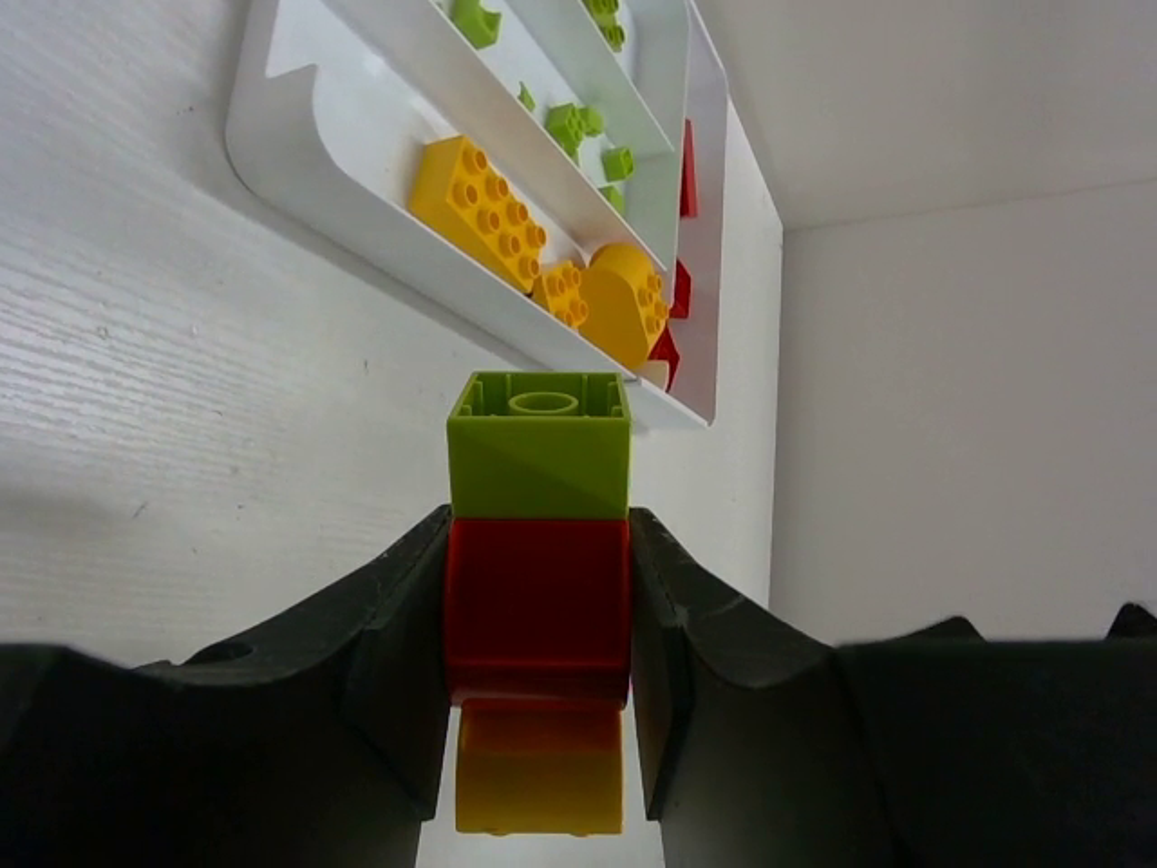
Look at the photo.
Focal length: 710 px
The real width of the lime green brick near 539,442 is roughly 3.1 cm.
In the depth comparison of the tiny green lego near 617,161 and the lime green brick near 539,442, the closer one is the lime green brick.
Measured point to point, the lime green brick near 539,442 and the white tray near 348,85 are 18.6 cm apart.
